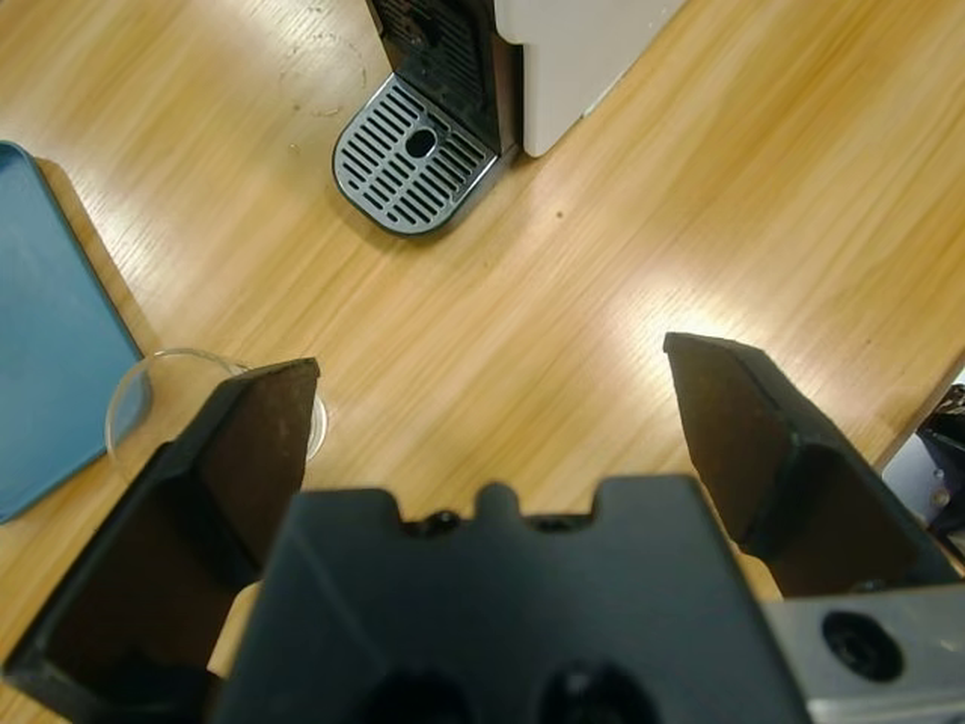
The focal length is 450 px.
To grasp the slotted grey drip tray at (407,162), the gripper must open about 0.083 m.
Between the slotted grey drip tray at (407,162) and the white machine, the nearer to the camera turns out to be the white machine.
Measured point to point, the white machine at (493,76) and the slotted grey drip tray at (407,162) are 0.084 m apart.
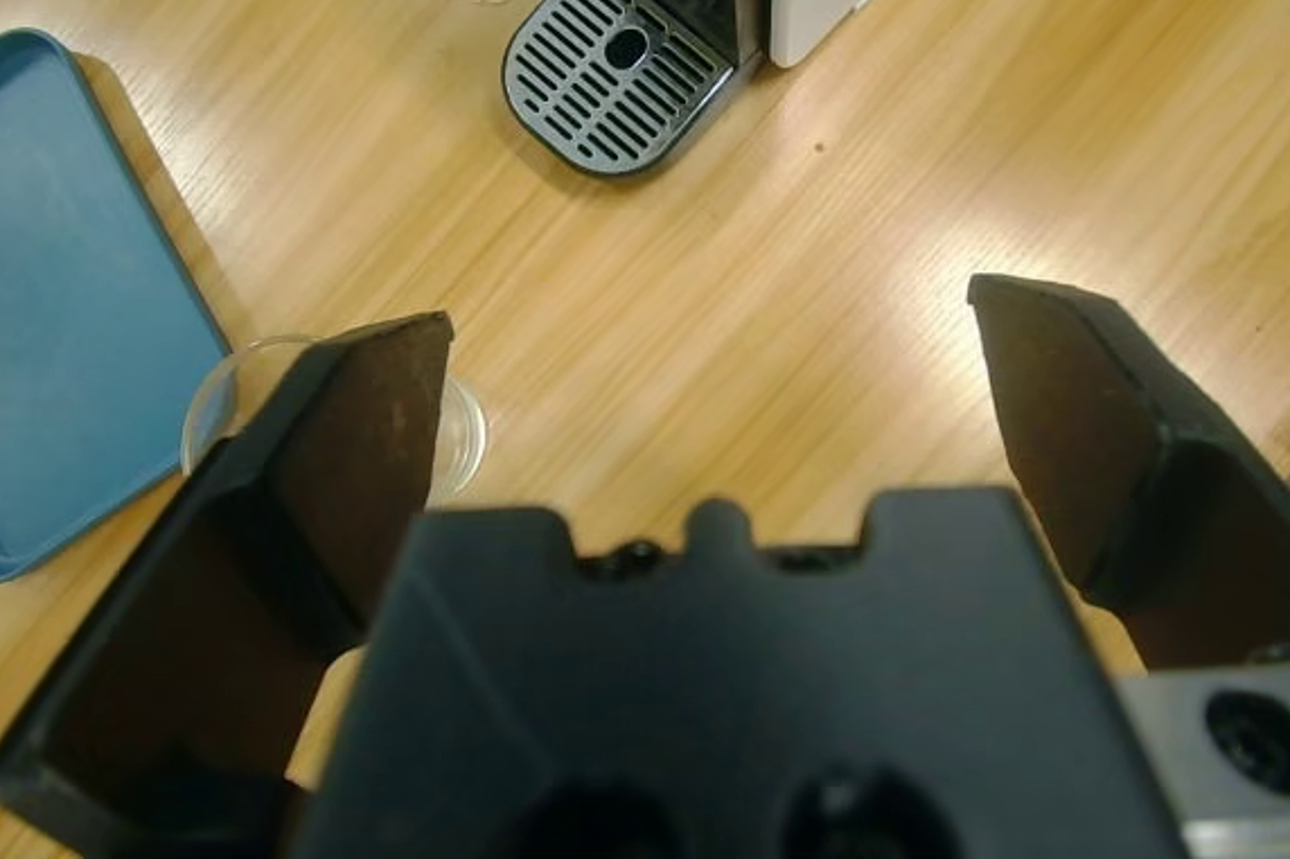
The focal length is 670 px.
Measured point to point, the slotted grey drip tray at (610,80) and the blue tray at (98,339) are 0.271 m apart.
